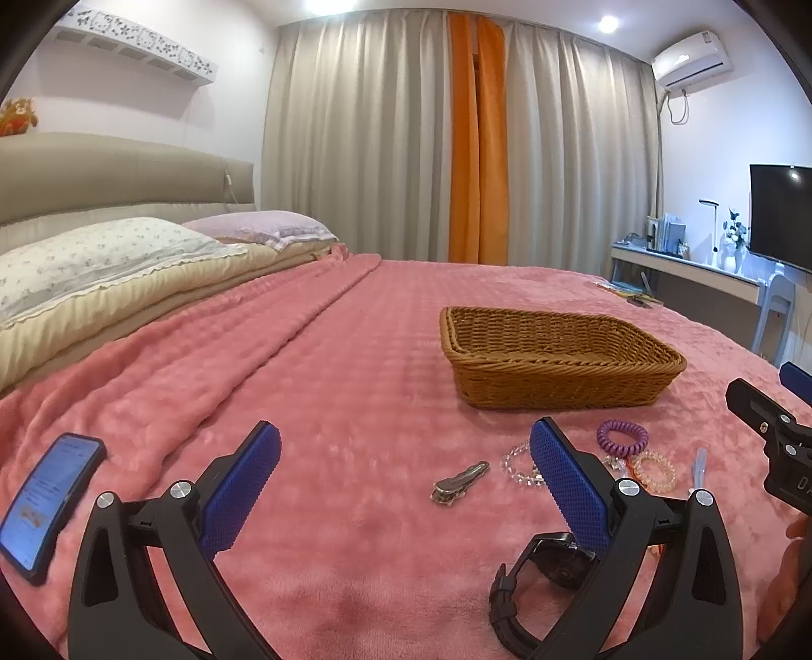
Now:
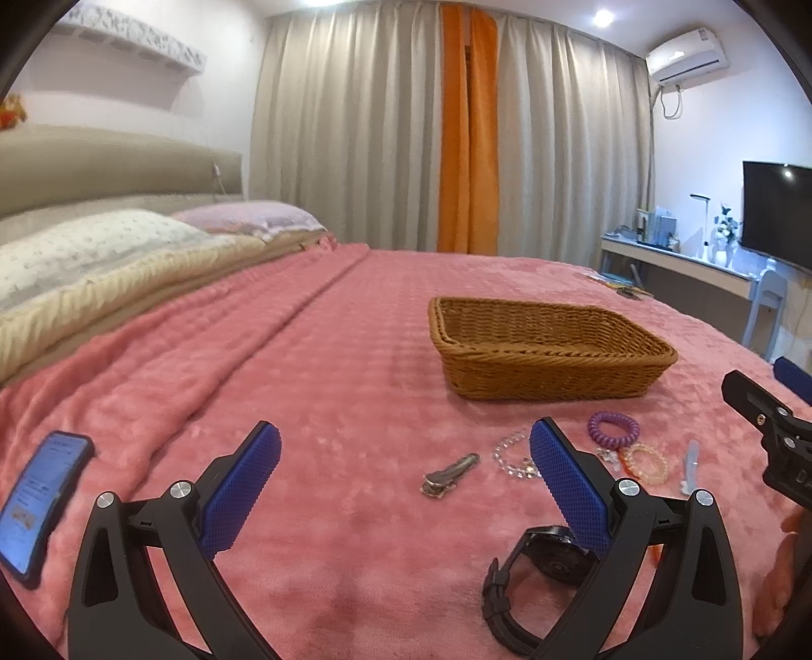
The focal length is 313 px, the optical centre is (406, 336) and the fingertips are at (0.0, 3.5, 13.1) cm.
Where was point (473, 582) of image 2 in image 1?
[480, 588]
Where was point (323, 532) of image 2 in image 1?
[331, 538]
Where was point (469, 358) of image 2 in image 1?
[479, 368]
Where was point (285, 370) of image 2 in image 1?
[297, 379]
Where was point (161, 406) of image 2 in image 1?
[173, 412]
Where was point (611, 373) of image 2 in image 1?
[620, 382]
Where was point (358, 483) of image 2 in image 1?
[368, 490]
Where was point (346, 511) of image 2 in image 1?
[356, 518]
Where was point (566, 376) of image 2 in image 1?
[575, 386]
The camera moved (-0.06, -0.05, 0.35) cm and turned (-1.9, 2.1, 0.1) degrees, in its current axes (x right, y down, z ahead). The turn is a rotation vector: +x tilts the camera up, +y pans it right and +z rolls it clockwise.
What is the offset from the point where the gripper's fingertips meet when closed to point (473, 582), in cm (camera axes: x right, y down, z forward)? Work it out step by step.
Match in image 1: (480, 588)
Lens distortion: too large to triangulate
Estimated depth ≈ 12.2 cm
Right of the camera ≈ 3.5 cm
Down from the camera ≈ 12.7 cm
From the fingertips = (right, down, depth) − fingertips = (3.5, 12.7, 12.2) − (0.0, 3.5, 13.1) = (3.5, 9.2, -0.9) cm
Between the fingers? no
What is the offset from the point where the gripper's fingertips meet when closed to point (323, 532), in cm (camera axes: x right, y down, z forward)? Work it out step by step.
Match in image 1: (331, 538)
Lens distortion: too large to triangulate
Estimated depth ≈ 15.1 cm
Right of the camera ≈ -4.8 cm
Down from the camera ≈ 11.4 cm
From the fingertips = (right, down, depth) − fingertips = (-4.8, 11.4, 15.1) − (0.0, 3.5, 13.1) = (-4.8, 7.9, 2.0) cm
Between the fingers? no
